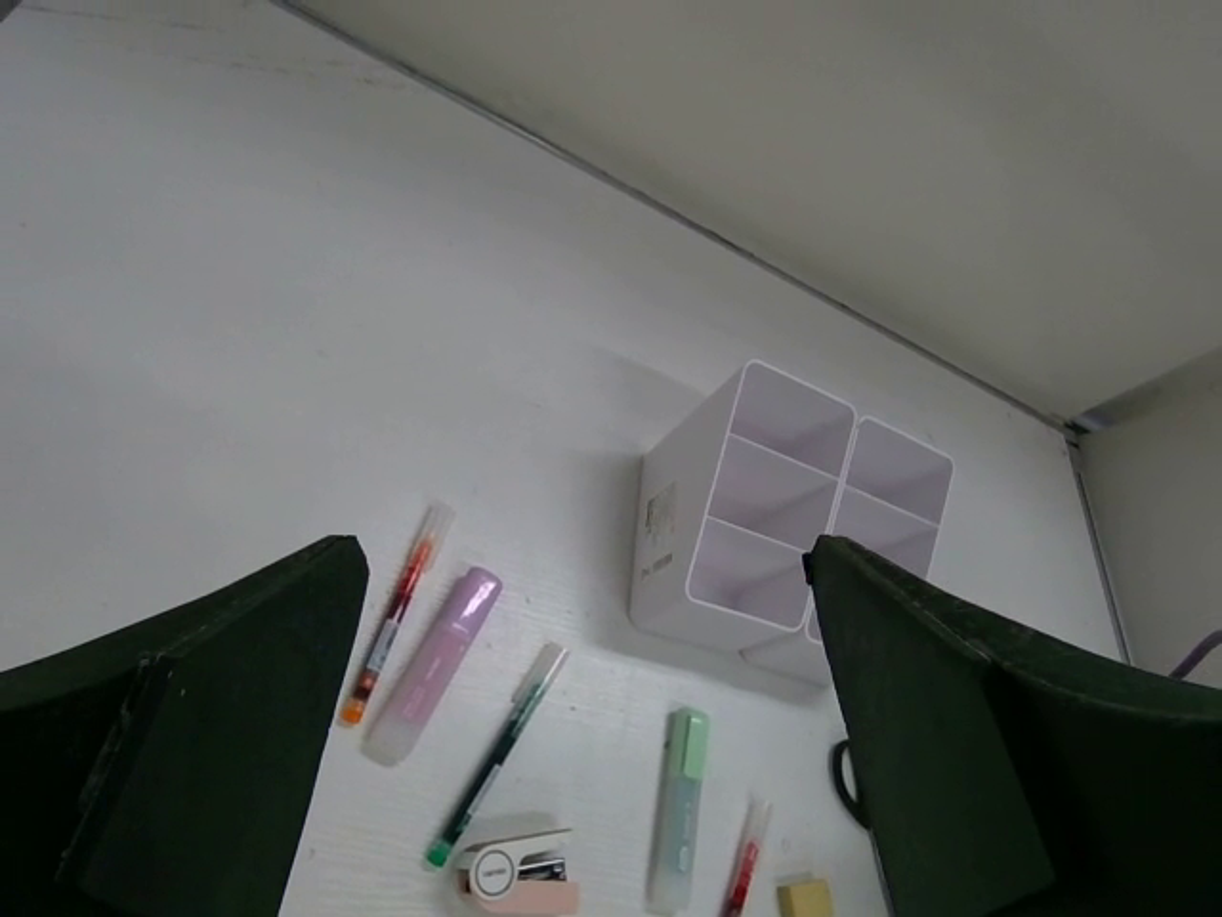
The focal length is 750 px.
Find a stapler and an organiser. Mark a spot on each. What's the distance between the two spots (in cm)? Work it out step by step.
Stapler: pixel (516, 874), depth: about 38.5 cm
Organiser: pixel (774, 467), depth: about 49.8 cm
Difference across the image: about 26.3 cm
Depth difference = 49.8 - 38.5 = 11.3 cm
Distance = sqrt(difference across the image^2 + depth difference^2) = sqrt(26.3^2 + 11.3^2) = 28.6 cm
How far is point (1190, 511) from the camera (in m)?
0.868
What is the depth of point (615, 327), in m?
0.626
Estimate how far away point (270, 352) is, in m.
0.465
